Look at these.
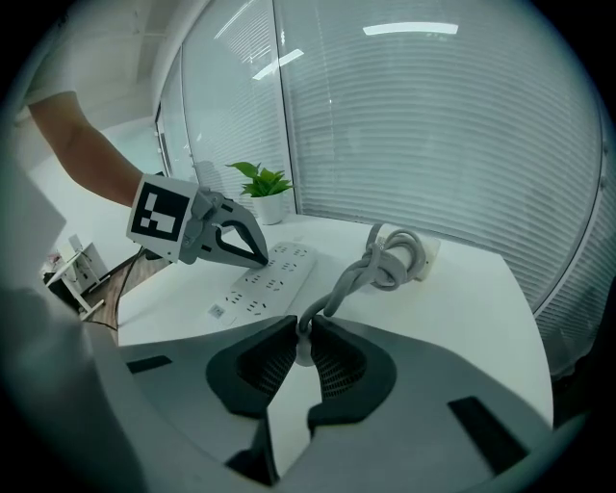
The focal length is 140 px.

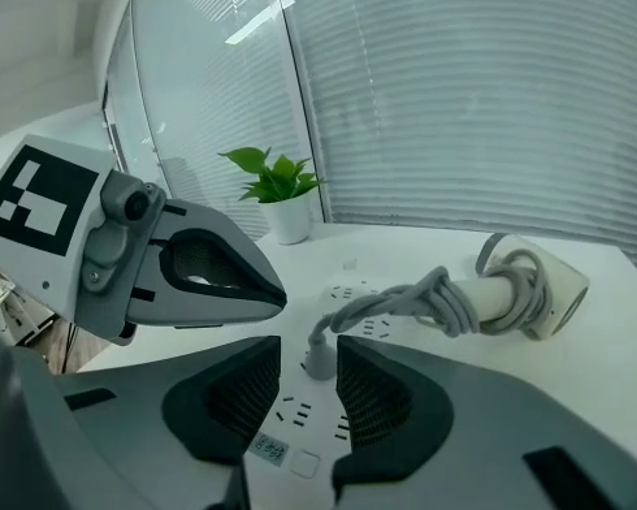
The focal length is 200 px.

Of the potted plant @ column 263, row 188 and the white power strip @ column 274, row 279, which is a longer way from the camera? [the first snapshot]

The potted plant

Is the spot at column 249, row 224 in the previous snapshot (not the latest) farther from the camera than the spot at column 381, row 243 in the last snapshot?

No

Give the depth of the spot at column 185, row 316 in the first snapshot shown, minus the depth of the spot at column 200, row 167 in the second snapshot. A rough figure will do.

-0.54 m

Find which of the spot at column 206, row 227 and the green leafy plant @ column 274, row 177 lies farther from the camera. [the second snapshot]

The green leafy plant @ column 274, row 177

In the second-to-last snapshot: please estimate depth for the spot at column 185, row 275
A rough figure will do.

Approximately 0.28 m

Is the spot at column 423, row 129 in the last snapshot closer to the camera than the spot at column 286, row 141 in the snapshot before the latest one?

Yes

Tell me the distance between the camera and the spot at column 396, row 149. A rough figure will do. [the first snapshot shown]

Approximately 0.32 m

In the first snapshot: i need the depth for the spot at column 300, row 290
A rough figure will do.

Approximately 0.23 m

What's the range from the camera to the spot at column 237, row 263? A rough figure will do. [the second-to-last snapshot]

Approximately 0.20 m

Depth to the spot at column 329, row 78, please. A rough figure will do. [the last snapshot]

Approximately 0.34 m

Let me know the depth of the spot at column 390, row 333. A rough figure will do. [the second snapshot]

Approximately 0.17 m

